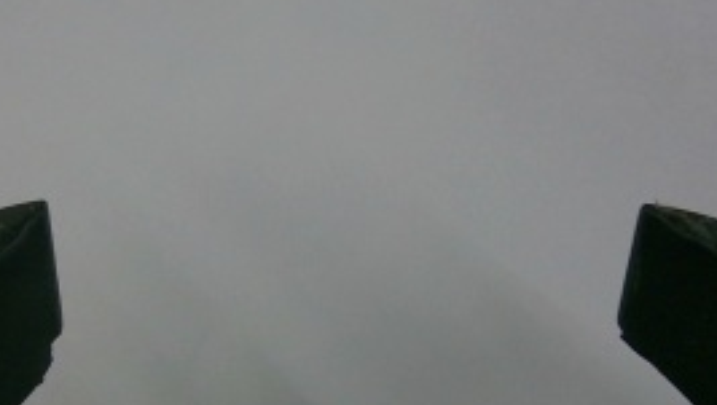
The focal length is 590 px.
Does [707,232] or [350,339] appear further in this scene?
[350,339]

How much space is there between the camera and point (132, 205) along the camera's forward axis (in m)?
0.181

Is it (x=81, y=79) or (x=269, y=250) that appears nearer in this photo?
(x=269, y=250)

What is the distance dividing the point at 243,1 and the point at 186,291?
138 millimetres

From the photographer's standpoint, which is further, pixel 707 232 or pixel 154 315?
pixel 154 315

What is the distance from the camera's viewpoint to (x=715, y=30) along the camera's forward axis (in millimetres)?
265

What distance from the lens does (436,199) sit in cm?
19.6

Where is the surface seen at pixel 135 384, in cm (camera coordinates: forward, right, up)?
(14.9, -5.9, -4.8)

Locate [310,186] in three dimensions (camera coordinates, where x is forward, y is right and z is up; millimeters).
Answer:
(193, -16, 5)

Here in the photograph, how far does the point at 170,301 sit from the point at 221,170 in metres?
0.050

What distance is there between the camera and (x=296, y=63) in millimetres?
227

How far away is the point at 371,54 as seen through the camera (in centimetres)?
23.4

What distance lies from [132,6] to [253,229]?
0.124m

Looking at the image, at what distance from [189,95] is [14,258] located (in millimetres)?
150

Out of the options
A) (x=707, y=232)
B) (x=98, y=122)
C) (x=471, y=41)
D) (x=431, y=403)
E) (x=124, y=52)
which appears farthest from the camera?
(x=471, y=41)

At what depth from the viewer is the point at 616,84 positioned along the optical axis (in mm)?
239

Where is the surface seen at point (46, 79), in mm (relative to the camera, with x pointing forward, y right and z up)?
(208, -118, 47)

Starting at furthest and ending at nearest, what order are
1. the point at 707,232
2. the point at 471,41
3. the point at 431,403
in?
the point at 471,41
the point at 431,403
the point at 707,232

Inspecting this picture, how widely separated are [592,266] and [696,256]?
4.43 inches

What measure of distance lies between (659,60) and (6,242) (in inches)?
9.95

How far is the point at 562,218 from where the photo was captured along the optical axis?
198mm

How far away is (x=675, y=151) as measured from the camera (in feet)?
0.729

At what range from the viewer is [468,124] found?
0.218 metres
